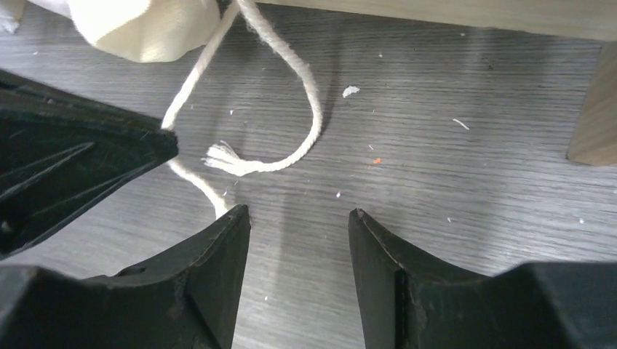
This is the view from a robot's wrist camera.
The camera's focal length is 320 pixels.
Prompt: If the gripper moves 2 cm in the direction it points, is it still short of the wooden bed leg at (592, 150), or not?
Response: No

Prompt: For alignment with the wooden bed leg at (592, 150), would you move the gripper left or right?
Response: Right

